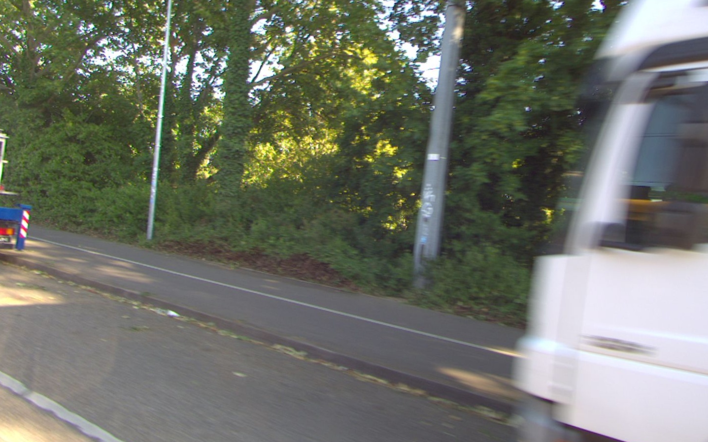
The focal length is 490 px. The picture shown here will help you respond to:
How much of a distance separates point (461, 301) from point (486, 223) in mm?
1689

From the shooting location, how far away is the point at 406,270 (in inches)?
388

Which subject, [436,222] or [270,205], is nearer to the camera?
[436,222]

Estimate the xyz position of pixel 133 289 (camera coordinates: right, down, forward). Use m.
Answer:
(-3.63, 1.09, 8.14)

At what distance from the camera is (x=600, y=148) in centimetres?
211

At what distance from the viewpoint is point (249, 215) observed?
42.7ft

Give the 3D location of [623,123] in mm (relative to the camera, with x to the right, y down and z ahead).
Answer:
(1253, -436, 2215)

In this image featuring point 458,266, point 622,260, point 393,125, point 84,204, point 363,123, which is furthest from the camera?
point 84,204

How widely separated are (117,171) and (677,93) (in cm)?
1867

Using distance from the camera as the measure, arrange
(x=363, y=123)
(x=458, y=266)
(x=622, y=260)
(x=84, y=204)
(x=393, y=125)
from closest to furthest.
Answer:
1. (x=622, y=260)
2. (x=458, y=266)
3. (x=393, y=125)
4. (x=363, y=123)
5. (x=84, y=204)

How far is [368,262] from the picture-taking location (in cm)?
1028

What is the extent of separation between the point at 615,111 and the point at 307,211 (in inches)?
414

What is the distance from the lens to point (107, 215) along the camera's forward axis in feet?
50.1

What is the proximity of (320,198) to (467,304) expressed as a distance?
7467 millimetres

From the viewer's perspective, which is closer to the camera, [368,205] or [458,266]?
[458,266]

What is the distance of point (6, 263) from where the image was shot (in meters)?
9.94

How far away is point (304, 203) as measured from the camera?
14140mm

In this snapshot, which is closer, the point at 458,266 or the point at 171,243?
the point at 458,266

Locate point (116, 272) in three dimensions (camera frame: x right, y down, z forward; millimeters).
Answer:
(-4578, 958, 9554)

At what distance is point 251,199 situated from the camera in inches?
519

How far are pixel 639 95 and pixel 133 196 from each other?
1498 centimetres

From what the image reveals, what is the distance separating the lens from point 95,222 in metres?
15.2

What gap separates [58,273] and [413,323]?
21.0 ft
